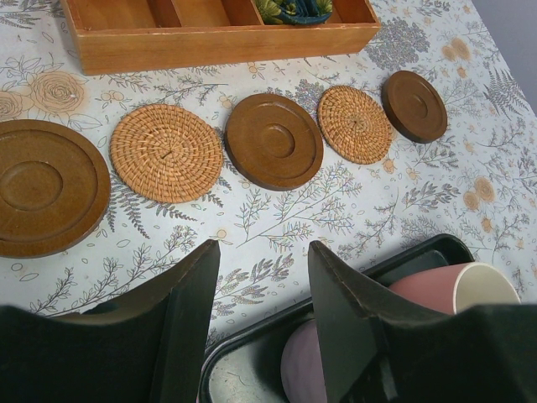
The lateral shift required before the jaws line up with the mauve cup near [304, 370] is 3 centimeters right.
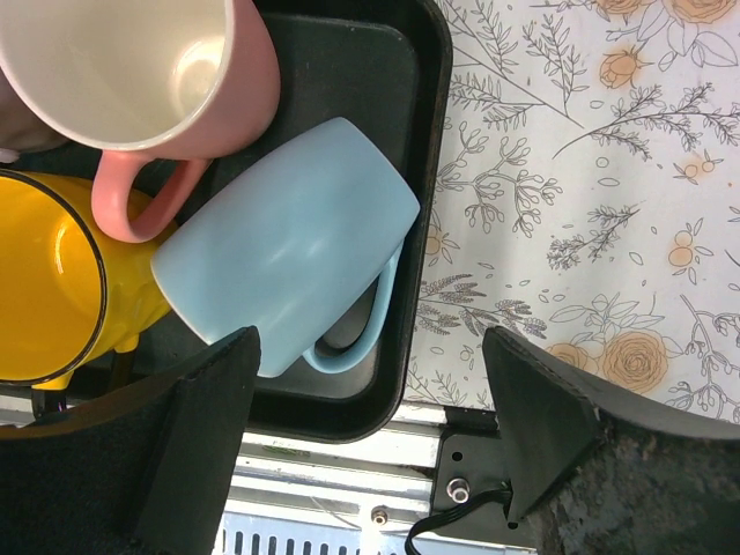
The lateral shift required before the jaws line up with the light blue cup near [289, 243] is 3 centimeters left.
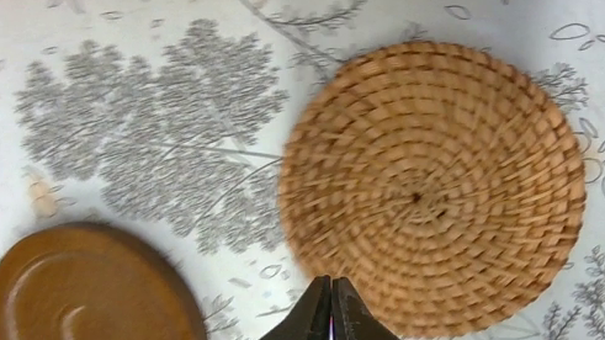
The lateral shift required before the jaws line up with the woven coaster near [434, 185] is 4 centimeters right.
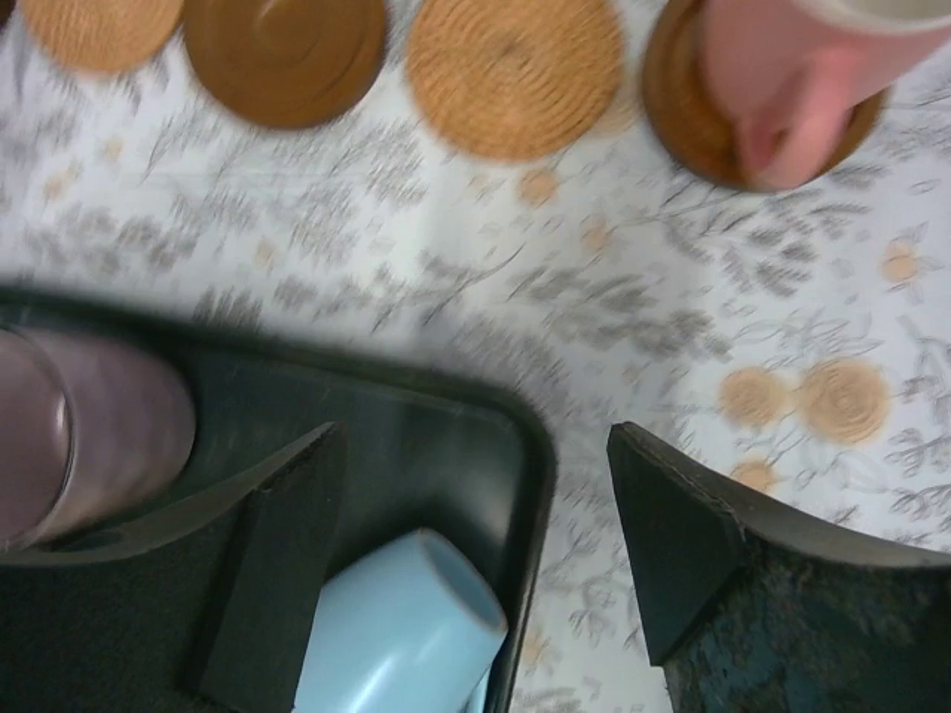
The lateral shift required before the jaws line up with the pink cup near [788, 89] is 11 centimeters right.
